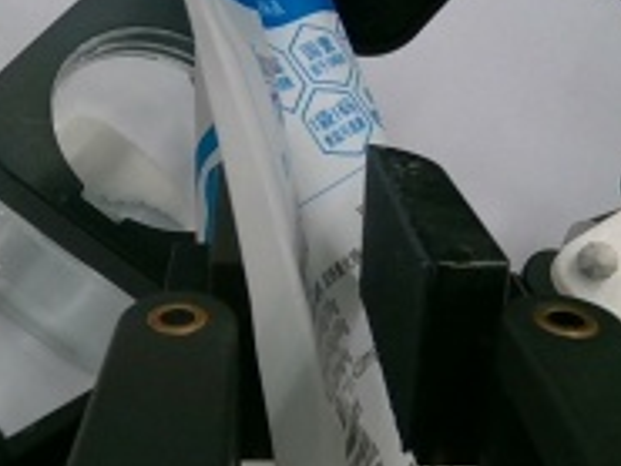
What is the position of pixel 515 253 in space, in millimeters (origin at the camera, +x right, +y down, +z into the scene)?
(90, 9, 335)

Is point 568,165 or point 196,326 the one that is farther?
point 568,165

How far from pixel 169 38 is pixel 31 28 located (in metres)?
0.100

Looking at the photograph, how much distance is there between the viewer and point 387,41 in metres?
0.193

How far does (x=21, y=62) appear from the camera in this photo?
0.522 ft

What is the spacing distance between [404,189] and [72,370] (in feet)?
0.522

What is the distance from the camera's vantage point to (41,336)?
213 mm

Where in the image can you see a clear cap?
[45,226]

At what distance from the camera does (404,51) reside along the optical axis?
354 mm

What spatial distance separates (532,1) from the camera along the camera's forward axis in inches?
16.72

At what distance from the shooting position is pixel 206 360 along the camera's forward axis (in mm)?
68

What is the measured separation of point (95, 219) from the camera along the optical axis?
154 mm

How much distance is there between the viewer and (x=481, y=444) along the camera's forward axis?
0.263ft

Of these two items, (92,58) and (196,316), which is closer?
(196,316)

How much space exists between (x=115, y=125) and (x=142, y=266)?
0.119m

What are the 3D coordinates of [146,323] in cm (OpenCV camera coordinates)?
(-1.7, 0.9, 7.3)

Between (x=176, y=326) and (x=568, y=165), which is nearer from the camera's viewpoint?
(x=176, y=326)

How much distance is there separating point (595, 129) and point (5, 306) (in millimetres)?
321
